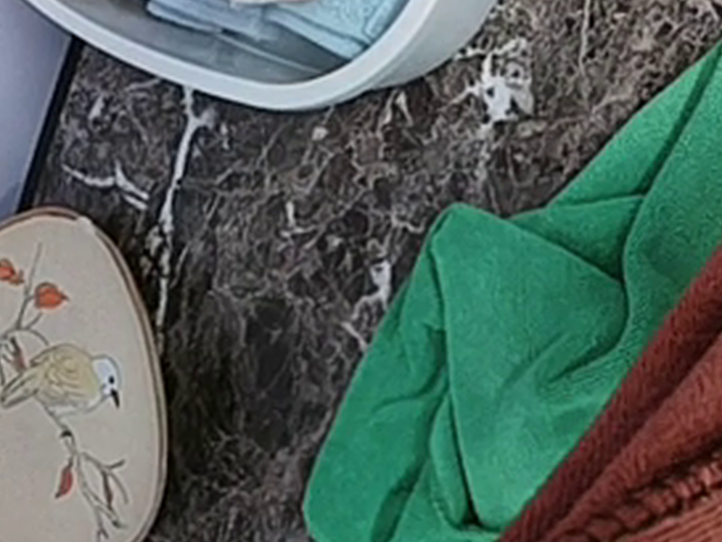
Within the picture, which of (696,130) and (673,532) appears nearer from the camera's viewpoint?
(673,532)

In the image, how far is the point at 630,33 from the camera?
31.9 centimetres

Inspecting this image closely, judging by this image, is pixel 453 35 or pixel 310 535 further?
pixel 310 535

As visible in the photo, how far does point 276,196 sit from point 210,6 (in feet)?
0.297

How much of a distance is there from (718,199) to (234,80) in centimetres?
16.9

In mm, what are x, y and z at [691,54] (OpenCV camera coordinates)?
(119, -79, 308)

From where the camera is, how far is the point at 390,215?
37.1cm

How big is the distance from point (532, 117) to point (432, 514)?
153mm

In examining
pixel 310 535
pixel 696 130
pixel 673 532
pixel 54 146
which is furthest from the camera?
pixel 54 146

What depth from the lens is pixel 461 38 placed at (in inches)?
13.18

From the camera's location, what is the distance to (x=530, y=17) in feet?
1.117

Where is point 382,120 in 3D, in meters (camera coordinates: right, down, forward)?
(0.009, -0.063, 0.375)

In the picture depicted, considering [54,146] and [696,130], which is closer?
[696,130]

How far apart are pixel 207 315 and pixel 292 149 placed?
0.089 metres

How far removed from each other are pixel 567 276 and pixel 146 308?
0.227m

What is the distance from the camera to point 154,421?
41.2 centimetres

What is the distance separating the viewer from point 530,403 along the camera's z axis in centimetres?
29.0

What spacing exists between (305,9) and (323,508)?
0.197 metres

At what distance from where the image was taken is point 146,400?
1.373 feet

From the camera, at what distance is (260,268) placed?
0.406 m

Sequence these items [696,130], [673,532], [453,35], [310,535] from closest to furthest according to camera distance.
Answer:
1. [673,532]
2. [696,130]
3. [453,35]
4. [310,535]

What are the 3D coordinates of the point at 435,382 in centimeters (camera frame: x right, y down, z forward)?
(2.8, 4.2, 34.6)

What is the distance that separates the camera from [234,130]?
416mm
